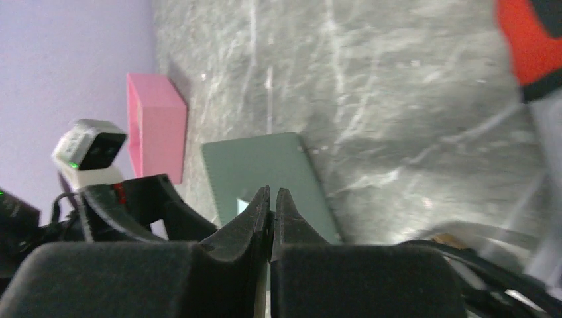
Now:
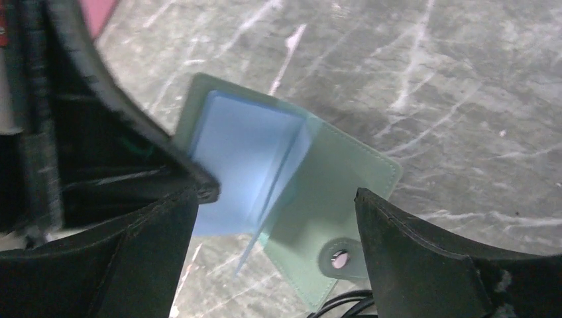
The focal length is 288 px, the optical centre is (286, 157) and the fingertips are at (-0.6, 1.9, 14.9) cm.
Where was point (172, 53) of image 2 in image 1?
[217, 132]
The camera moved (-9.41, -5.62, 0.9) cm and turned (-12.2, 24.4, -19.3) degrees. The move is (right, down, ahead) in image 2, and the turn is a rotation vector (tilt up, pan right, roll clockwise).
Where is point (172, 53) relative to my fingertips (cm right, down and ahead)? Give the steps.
Same point in image 1: (217, 132)
Lens distortion: small
Corrected for the turn = (217, 132) rotated by (12.2, -24.4, 19.3) degrees = (85, 2)
Parallax in x = 85 - 172 = -87 px
Pixels from centre = 85 - 286 = -201 px
Depth = (focal length * move right - pixels from centre * move ahead) / parallax = (288 * (-9.41) - (-201) * 0.9) / (-87) = (-2710.08 - (-180.9)) / (-87) = -2529.18 / (-87) = 29.1 cm
Right of the camera = (x - centre x) * depth / focal length = (172 - 286) * 29.1 / 288 = -11.5 cm
Down from the camera = (y - centre y) * depth / focal length = (53 - 157) * 29.1 / 288 = -10.5 cm
Offset = (right, down, depth) - fingertips = (-11.5, -10.5, 29.1) - (-0.6, 1.9, 14.9) = (-10.9, -12.4, 14.2) cm
Between the fingers? no
